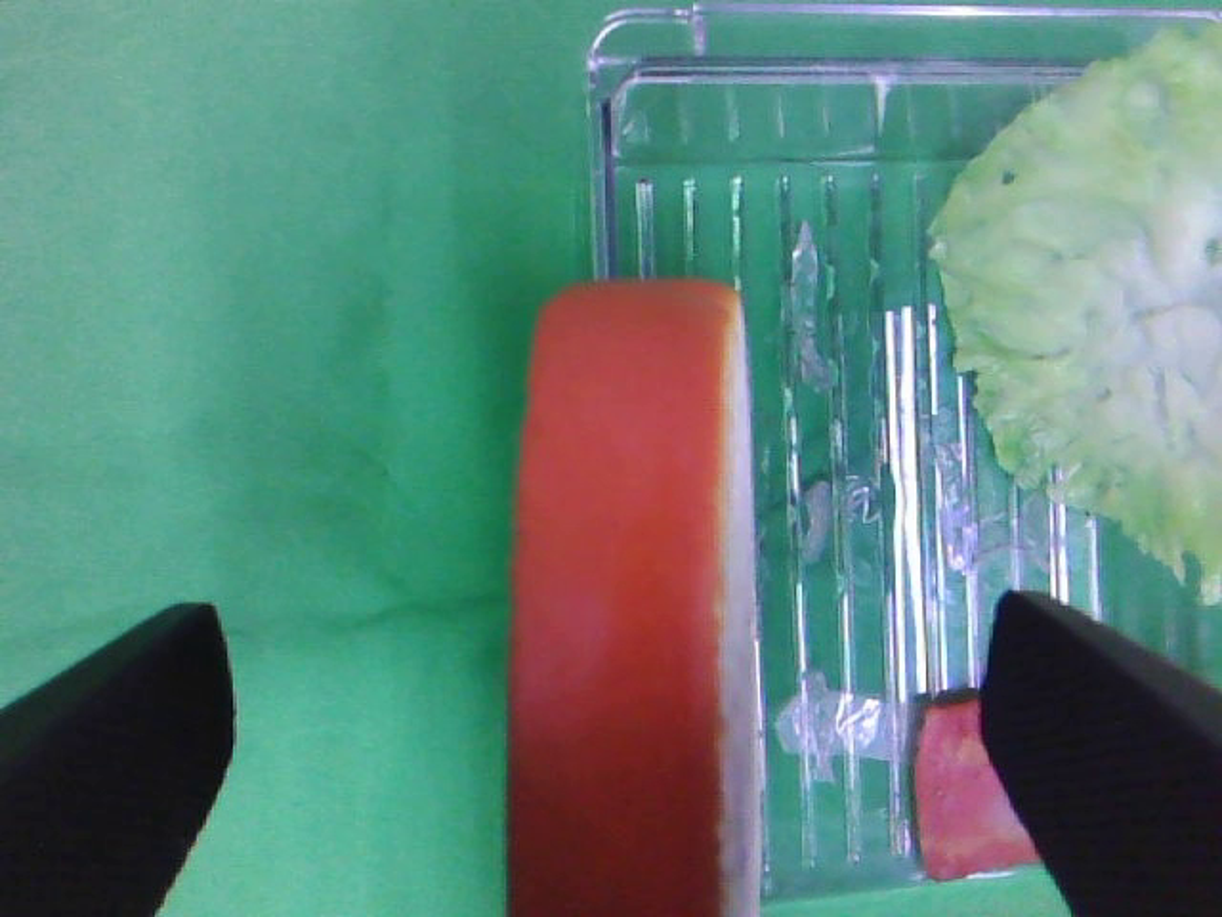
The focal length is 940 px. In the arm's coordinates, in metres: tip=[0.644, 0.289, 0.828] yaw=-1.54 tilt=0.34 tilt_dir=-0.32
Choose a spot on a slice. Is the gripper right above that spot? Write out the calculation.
Slice: at (634, 682)
Spot straight below the gripper: (606, 664)
Gap right in the picture ≈ -0.002 m
Gap up in the picture ≈ 0.008 m
Picture right, in the arm's axes = (cos(yaw), sin(yaw)) = (cos(-1.54), sin(-1.54)) = (0.031, -1.000)
Picture up, in the arm's axes = (-sin(yaw), cos(yaw)) = (1.000, 0.031)
Move = gap right × picture right + gap up × picture up = -0.002 × (0.031, -1.000) + 0.008 × (1.000, 0.031) = (0.008, 0.002) m
Goal = tip + move = (0.644, 0.289) + (0.008, 0.002) = (0.652, 0.291) m
Distance to move = √(0.008² + 0.002²) = 0.008 m
Lined up (within 0.02 m)? 0.008 < 0.02, so yes
